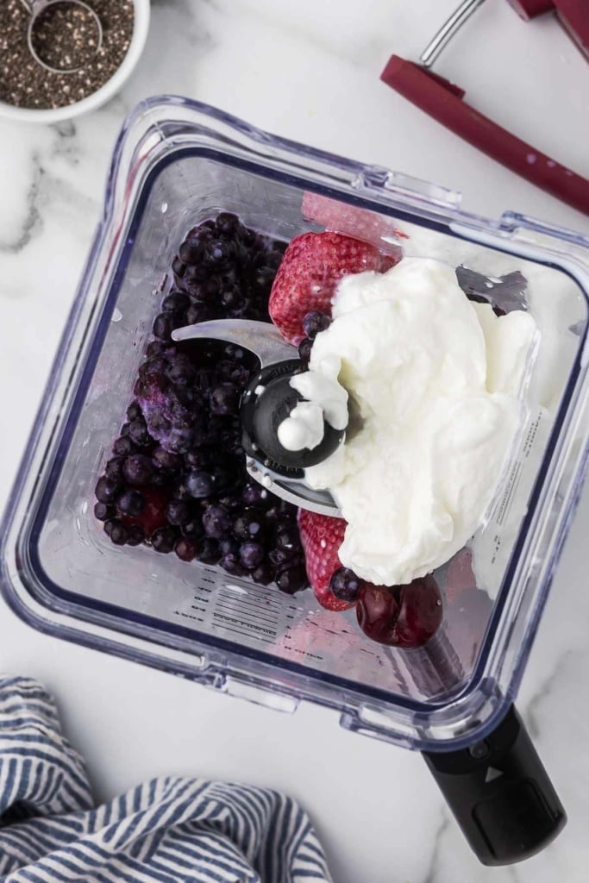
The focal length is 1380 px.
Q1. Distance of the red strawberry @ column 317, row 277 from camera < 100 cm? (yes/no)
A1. yes

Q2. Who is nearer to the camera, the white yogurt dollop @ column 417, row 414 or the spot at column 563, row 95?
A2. white yogurt dollop @ column 417, row 414

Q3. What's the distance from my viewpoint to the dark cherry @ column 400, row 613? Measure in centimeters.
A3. 48.7

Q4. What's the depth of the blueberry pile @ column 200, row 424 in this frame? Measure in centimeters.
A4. 49.1

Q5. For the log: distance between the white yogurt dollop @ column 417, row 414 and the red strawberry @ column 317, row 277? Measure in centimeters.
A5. 6.1

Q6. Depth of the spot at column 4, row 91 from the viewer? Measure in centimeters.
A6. 55.7

